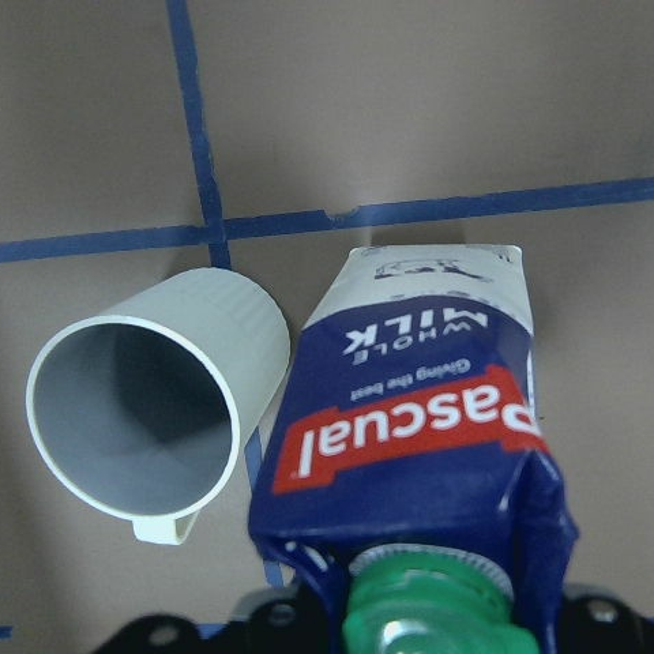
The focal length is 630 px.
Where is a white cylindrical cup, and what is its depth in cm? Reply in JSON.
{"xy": [147, 394], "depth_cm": 30.3}
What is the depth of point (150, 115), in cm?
29.0
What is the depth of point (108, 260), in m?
0.31
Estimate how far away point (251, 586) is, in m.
0.37
